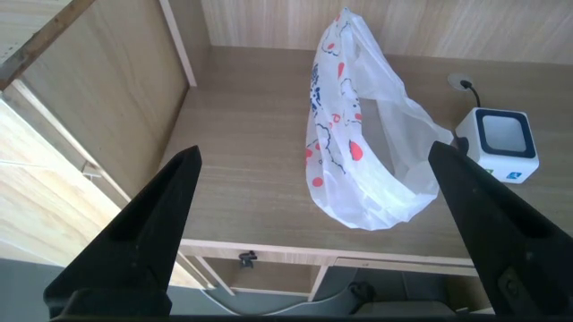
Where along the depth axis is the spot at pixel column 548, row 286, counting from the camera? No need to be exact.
3 inches
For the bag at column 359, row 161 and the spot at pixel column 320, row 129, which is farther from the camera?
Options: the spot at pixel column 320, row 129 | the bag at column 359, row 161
the spot at pixel column 320, row 129
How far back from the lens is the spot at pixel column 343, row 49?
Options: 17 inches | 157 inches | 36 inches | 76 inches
17 inches
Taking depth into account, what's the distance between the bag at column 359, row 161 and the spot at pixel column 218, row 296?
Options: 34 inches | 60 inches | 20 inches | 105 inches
34 inches
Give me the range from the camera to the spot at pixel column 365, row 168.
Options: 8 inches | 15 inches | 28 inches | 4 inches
15 inches
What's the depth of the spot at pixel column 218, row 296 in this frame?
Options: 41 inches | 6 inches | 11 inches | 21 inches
41 inches
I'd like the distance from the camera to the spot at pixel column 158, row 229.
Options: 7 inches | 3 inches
3 inches
